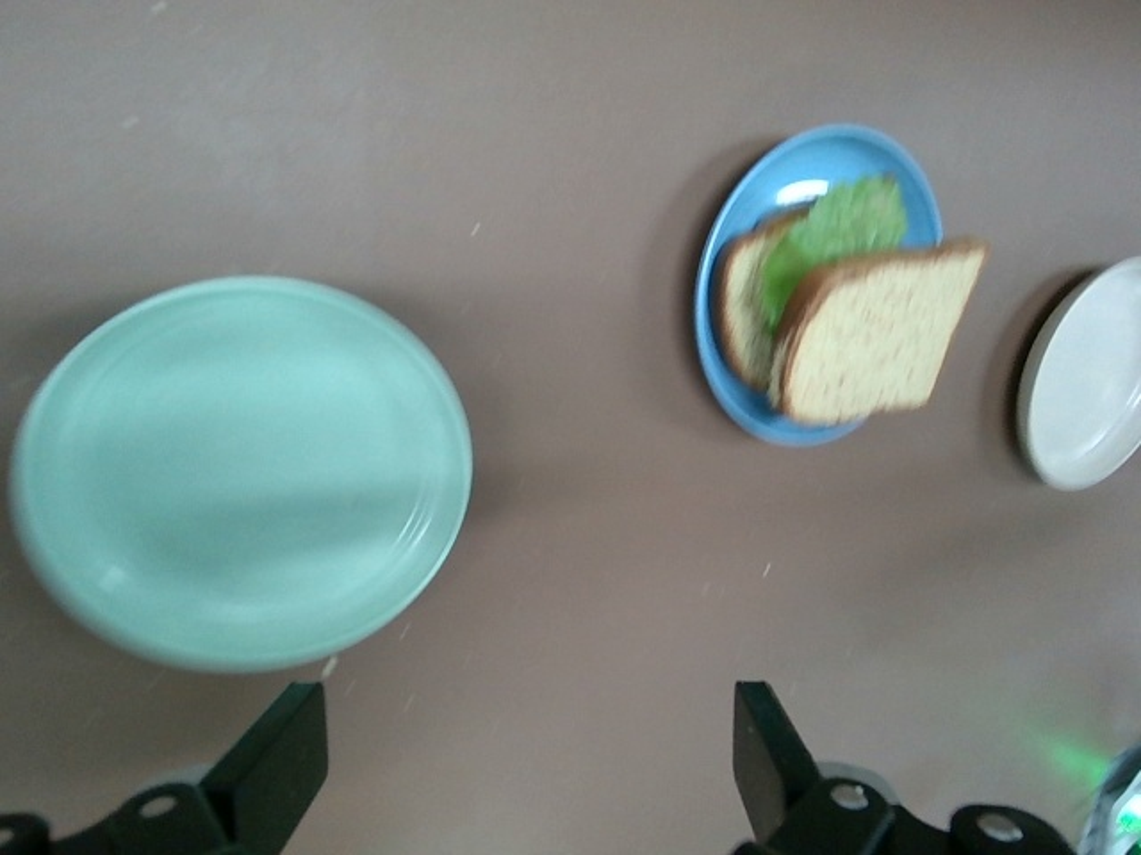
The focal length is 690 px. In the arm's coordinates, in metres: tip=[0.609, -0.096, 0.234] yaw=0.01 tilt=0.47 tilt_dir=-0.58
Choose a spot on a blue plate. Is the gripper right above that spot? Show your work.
Blue plate: pixel (899, 159)
Going straight down, the gripper lands at: (386, 420)
Gap right in the image ≈ 0.341 m
Gap up in the image ≈ 0.131 m
Image right, in the arm's axes = (cos(yaw), sin(yaw)) = (cos(0.01), sin(0.01)) = (1.000, 0.010)
Image up, in the arm's axes = (-sin(yaw), cos(yaw)) = (-0.010, 1.000)
Move = gap right × image right + gap up × image up = 0.341 × (1.000, 0.010) + 0.131 × (-0.010, 1.000) = (0.340, 0.134) m
New position = tip + move = (0.609, -0.096) + (0.340, 0.134) = (0.949, 0.038) m
Length of the move = √(0.340² + 0.134²) = 0.365 m
Lined up (within 0.02 m)? 0.365 ≥ 0.02, so no
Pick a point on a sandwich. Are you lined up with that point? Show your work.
Sandwich: pixel (872, 330)
Going straight down, the gripper lands at: (386, 420)
Gap right in the image ≈ 0.288 m
Gap up in the image ≈ 0.031 m
Image right, in the arm's axes = (cos(yaw), sin(yaw)) = (cos(0.01), sin(0.01)) = (1.000, 0.010)
Image up, in the arm's axes = (-sin(yaw), cos(yaw)) = (-0.010, 1.000)
Move = gap right × image right + gap up × image up = 0.288 × (1.000, 0.010) + 0.031 × (-0.010, 1.000) = (0.288, 0.034) m
New position = tip + move = (0.609, -0.096) + (0.288, 0.034) = (0.897, -0.062) m
Length of the move = √(0.288² + 0.034²) = 0.290 m
Lined up (within 0.02 m)? 0.290 ≥ 0.02, so no
